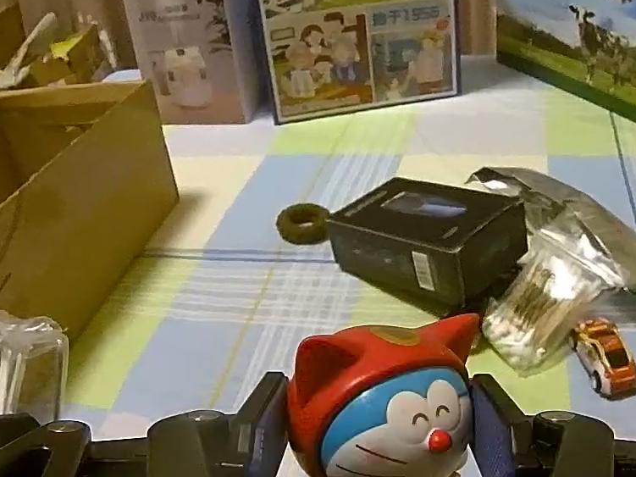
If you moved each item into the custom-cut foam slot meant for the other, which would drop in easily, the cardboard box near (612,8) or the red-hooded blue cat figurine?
The red-hooded blue cat figurine
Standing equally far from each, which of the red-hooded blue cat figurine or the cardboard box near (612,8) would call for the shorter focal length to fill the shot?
The cardboard box
